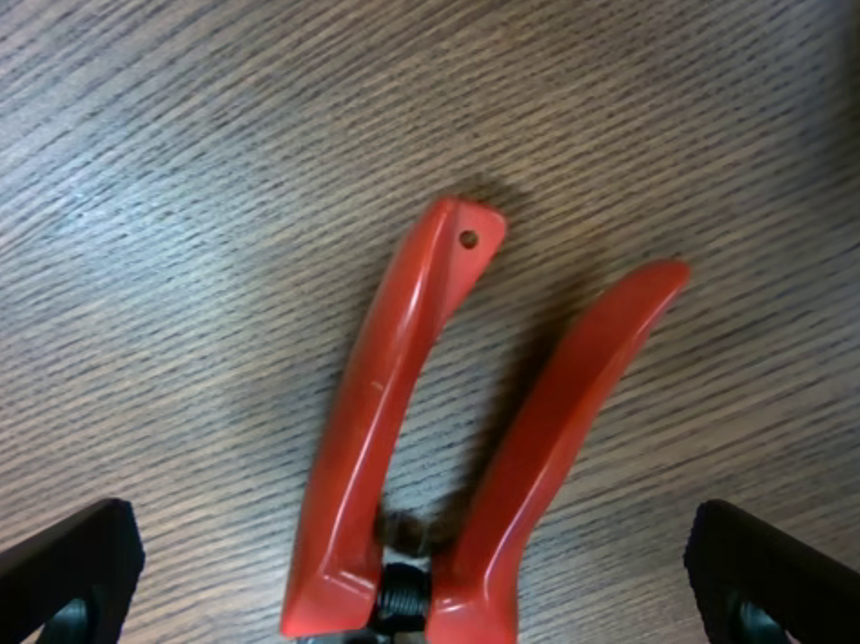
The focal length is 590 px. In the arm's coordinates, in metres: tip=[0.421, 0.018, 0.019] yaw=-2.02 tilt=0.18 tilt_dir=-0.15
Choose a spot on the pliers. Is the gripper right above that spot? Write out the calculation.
Pliers: at (354, 595)
Spot straight below the gripper: (421, 435)
Gap right in the picture ≈ -0.012 m
Gap up in the picture ≈ -0.027 m
Picture right, in the arm's axes = (cos(yaw), sin(yaw)) = (cos(-2.02), sin(-2.02)) = (-0.434, -0.901)
Picture up, in the arm's axes = (-sin(yaw), cos(yaw)) = (0.901, -0.434)
Move = gap right * picture right + gap up * picture up = -0.012 * (-0.434, -0.901) + (-0.027) * (0.901, -0.434) = (-0.019, 0.023) m
New position = tip + move = (0.421, 0.018) + (-0.019, 0.023) = (0.402, 0.041) m
Distance to move = sqrt((-0.019)^2 + 0.023^2) = 0.030 m
Lined up (within 0.02 m)? 0.030 >= 0.02, so no
